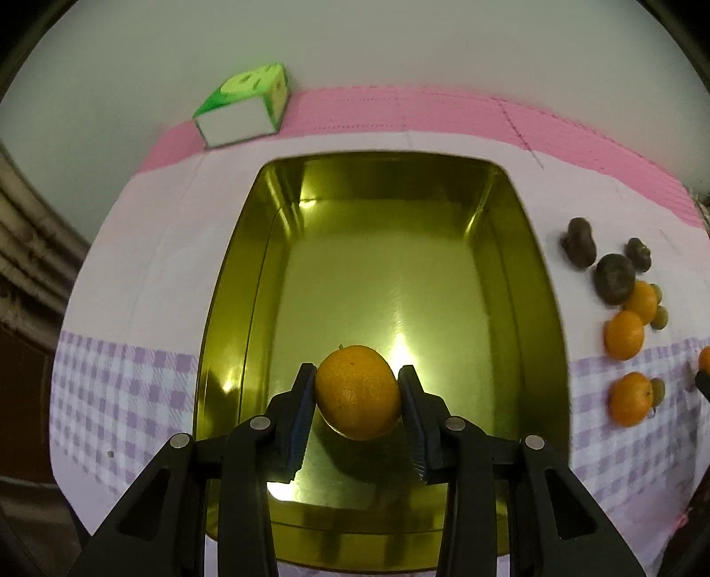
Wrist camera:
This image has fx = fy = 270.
Prompt: Between the point at (172, 487) and the gold tin tray located at (546, 319), how much farther out is the latter? Report lengths in cm. Roughly is fine.
Response: 7 cm

Prompt: Between the point at (244, 97) and the point at (156, 116), how much farther out is the latter? Report lengths in cm. Roughly is fine.
Response: 9 cm

Prompt: Between the point at (287, 452) and the point at (493, 245), how much farther out is the latter? Report lengths in cm. Roughly is fine.
Response: 12 cm

